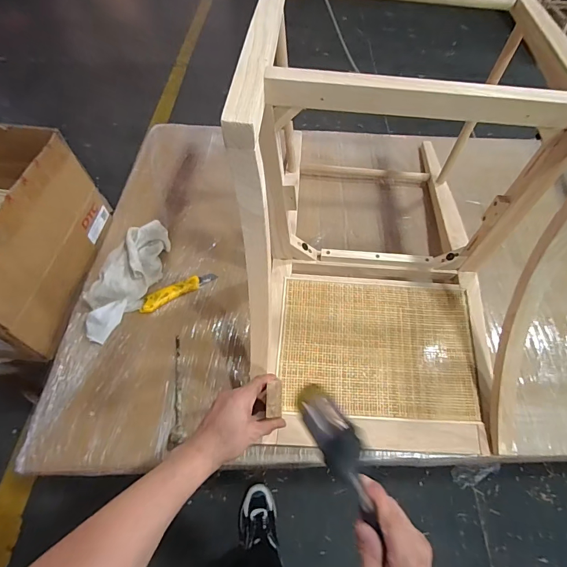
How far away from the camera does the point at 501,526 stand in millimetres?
1173

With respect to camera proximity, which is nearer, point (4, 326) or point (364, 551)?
point (364, 551)

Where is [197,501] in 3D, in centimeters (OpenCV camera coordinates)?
(-28.8, 74.8, 132.7)

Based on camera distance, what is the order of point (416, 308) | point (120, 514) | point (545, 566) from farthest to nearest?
point (545, 566)
point (416, 308)
point (120, 514)

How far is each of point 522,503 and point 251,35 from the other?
1.57 m

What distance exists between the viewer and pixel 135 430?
0.71 m

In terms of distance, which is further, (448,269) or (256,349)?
(448,269)

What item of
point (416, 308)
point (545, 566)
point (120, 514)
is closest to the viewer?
point (120, 514)

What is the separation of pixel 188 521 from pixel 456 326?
112.2 cm

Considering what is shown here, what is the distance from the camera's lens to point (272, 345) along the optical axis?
28.97 inches

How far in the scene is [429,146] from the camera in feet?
3.71

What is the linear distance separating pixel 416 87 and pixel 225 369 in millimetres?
602

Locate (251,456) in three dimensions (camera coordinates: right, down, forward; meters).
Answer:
(-0.054, 0.313, 0.690)

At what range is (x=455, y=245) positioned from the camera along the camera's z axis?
2.736ft

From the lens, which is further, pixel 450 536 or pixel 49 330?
pixel 450 536

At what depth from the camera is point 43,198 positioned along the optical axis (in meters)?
0.78

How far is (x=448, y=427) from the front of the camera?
0.68 metres

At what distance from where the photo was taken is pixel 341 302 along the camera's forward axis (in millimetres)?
773

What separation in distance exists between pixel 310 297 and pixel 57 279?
1.771ft

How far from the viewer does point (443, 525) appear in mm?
1242

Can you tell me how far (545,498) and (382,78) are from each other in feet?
4.85

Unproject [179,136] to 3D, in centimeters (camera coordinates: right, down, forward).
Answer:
(-32.2, -46.4, 119.7)

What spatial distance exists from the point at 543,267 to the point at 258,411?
0.51m
